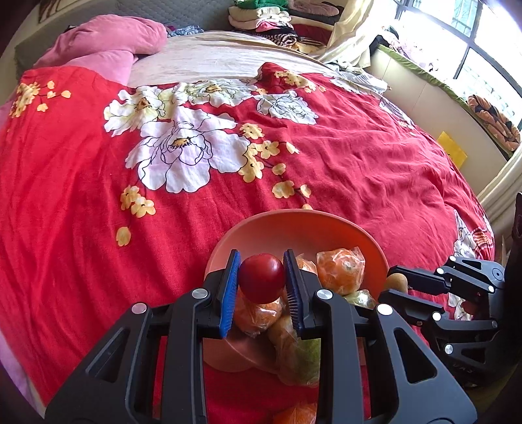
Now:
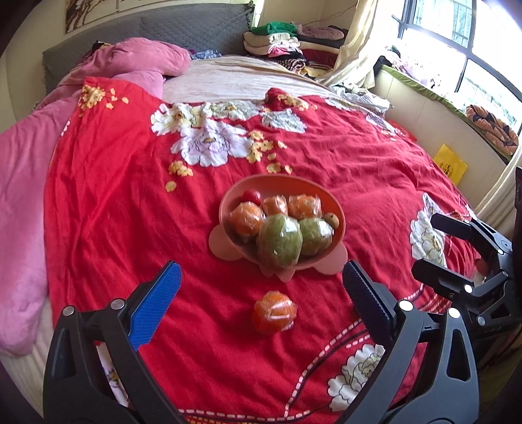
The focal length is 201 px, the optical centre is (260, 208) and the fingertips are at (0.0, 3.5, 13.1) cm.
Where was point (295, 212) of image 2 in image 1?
[329, 284]
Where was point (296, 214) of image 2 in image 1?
[330, 287]
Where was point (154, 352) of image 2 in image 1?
out of view
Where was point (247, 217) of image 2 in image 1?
[258, 314]
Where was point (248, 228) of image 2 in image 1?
[258, 328]
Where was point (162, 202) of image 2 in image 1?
[112, 269]
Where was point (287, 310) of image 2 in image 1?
out of view
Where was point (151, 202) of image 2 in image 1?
[98, 267]
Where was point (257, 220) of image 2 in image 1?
[272, 315]
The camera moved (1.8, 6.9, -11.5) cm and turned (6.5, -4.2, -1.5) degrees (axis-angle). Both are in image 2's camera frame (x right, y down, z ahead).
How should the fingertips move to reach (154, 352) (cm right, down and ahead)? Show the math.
In image 1: out of view, so can't triangulate
Estimated depth ≈ 12.9 cm
Right of the camera ≈ -9.7 cm
Down from the camera ≈ 13.1 cm
Offset = (right, down, depth) − fingertips = (-9.7, 13.1, 12.9) − (0.0, 3.5, 13.1) = (-9.7, 9.6, -0.2) cm
If I closed now, would that point be between the fingertips? no
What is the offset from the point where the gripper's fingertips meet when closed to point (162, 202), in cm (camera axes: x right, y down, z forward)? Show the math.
In image 1: (112, 269)
Lens distortion: too large to triangulate
Estimated depth ≈ 24.3 cm
Right of the camera ≈ -12.9 cm
Down from the camera ≈ -0.8 cm
Offset = (right, down, depth) − fingertips = (-12.9, -0.8, 24.3) − (0.0, 3.5, 13.1) = (-12.9, -4.3, 11.2) cm
If I closed now, would that point be between the fingertips? no
